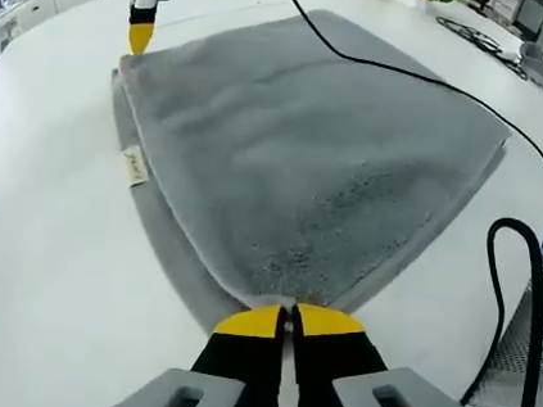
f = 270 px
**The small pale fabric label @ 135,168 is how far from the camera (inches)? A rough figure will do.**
It's about 7 in away.

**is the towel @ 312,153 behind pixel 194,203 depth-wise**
yep

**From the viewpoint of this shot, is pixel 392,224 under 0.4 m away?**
yep

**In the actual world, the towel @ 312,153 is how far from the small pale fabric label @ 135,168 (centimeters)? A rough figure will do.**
About 13 cm.

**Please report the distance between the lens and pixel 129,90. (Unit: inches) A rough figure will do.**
Around 9 in.

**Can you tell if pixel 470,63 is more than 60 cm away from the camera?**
nope

